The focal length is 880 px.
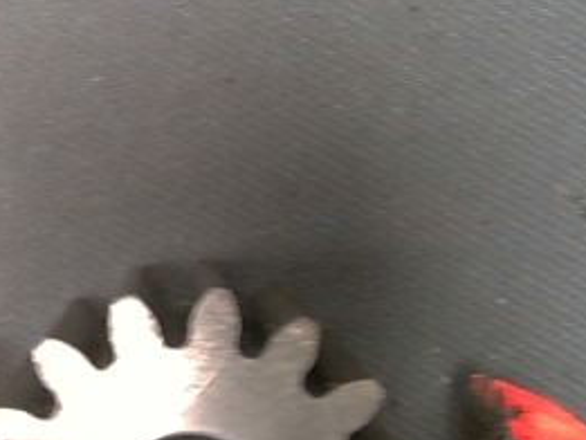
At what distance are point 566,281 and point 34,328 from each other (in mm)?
65

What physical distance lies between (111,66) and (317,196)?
3.0 centimetres

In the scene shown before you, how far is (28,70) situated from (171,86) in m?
0.02

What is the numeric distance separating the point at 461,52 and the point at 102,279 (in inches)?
2.03

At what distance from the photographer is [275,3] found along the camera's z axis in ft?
0.35

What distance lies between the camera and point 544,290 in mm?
114

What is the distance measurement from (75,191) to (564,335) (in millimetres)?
62

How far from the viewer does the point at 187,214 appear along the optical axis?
10.6 cm

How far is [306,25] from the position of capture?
10.7 cm

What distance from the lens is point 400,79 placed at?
0.11 meters

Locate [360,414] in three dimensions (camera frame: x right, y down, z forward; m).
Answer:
(0.006, 0.019, 0.087)

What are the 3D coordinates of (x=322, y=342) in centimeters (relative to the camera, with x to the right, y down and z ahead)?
(0.3, 1.5, 10.9)

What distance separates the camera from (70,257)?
0.10 m

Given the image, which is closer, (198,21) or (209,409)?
(209,409)

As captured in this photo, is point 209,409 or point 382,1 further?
point 382,1

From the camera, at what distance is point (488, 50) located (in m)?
0.11

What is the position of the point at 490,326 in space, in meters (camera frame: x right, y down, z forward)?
(0.024, 0.013, 0.113)

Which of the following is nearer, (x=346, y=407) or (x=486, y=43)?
(x=346, y=407)

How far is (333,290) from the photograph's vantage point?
0.11 metres

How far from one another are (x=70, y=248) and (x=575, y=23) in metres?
0.07

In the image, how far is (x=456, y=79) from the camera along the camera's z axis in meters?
0.11
